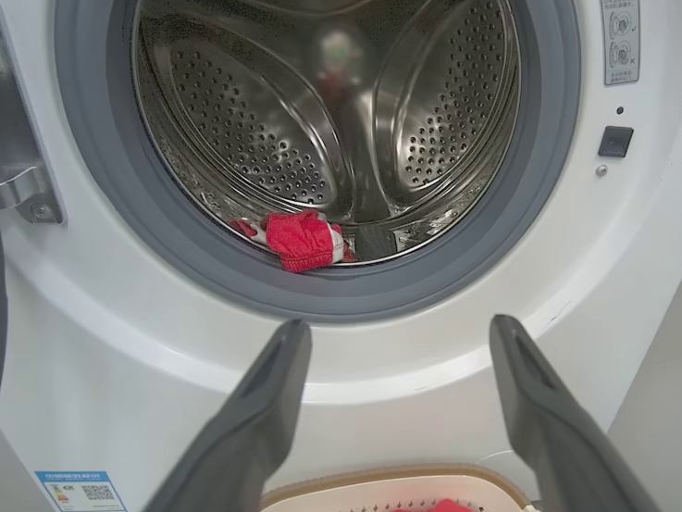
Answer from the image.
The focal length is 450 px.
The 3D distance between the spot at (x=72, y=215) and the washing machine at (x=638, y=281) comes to 44.5 cm.
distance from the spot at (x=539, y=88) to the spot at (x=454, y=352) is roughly 25.0 cm
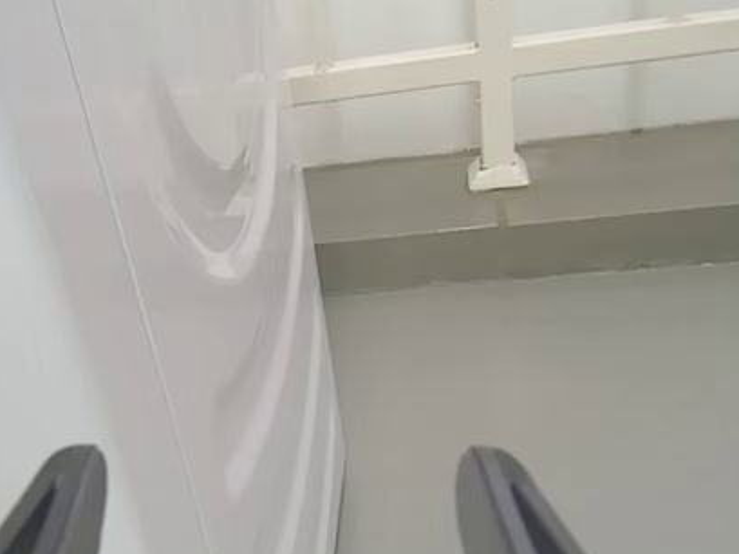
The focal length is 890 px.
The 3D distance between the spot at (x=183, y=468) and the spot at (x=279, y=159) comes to 31.2 cm.
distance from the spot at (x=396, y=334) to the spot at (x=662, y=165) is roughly 43.7 cm
